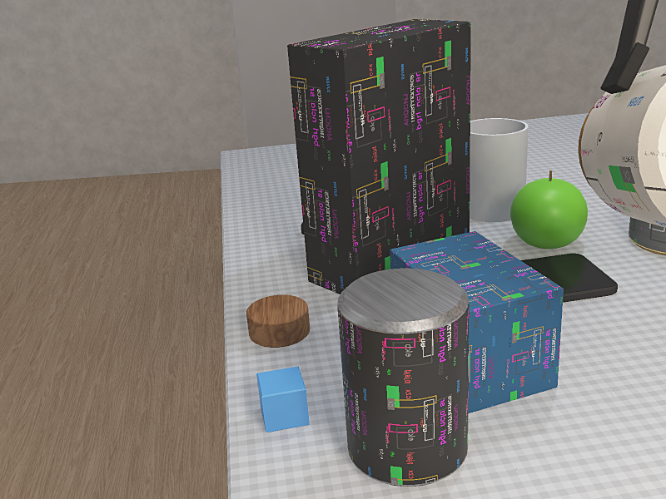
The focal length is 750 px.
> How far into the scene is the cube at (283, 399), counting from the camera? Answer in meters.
0.483 m.
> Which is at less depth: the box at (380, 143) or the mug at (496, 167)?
The box.
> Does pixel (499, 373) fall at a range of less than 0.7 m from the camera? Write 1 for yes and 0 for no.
1
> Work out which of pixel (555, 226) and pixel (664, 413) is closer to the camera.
Pixel (664, 413).
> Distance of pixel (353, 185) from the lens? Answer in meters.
0.610 m.
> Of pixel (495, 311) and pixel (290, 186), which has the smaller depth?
Pixel (495, 311).
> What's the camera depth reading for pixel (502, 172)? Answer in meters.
0.777 m.
